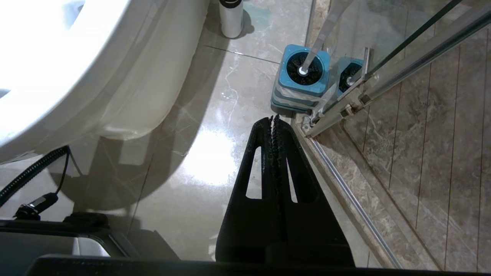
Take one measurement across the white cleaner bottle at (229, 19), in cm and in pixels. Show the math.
True span ≈ 5.8 cm
Edge pixels: (220, 19), (242, 19)
Span in pixels = 242 - 220 = 22 px
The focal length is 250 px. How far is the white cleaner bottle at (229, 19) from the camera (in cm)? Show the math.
Distance = focal length · true span / span in pixels = 250 · 5.8 / 22 = 65.9 cm
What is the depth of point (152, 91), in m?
0.56
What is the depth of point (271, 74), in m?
0.71
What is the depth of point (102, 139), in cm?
65.1
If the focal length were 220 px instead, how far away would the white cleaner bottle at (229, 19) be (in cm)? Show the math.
Distance = focal length · true span / span in pixels = 220 · 5.8 / 22 = 58.0 cm
